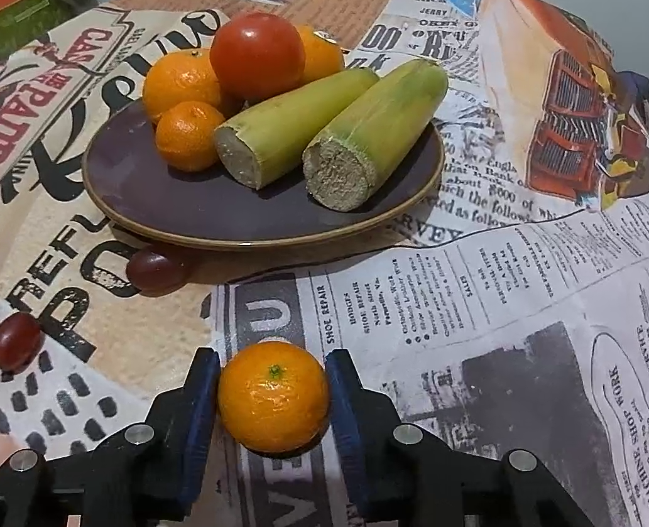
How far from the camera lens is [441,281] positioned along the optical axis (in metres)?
0.158

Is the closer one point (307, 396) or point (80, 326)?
point (307, 396)

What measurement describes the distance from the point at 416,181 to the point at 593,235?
107 millimetres

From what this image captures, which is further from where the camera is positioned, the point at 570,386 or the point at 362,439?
the point at 570,386

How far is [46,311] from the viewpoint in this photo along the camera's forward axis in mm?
140

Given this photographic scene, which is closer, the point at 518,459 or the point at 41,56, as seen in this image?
the point at 518,459

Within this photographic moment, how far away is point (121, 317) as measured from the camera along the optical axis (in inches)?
5.61

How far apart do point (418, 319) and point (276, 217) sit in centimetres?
7.2

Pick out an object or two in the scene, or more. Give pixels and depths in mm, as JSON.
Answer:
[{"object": "small mandarin", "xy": [274, 396], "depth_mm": 100}, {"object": "dark purple plate", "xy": [180, 203], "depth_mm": 168}]

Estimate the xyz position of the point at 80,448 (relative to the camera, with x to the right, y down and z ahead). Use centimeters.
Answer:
(-8.3, 6.6, 10.5)

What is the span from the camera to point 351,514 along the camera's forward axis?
104mm

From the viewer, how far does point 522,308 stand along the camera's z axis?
15.0 cm

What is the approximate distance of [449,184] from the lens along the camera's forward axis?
190 mm

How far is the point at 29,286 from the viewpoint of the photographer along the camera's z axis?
5.75 inches

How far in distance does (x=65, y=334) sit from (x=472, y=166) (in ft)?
0.715

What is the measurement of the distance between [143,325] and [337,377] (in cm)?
8.5

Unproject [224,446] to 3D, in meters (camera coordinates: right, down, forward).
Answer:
(-0.030, 0.059, 0.112)

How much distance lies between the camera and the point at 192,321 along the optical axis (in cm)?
14.1
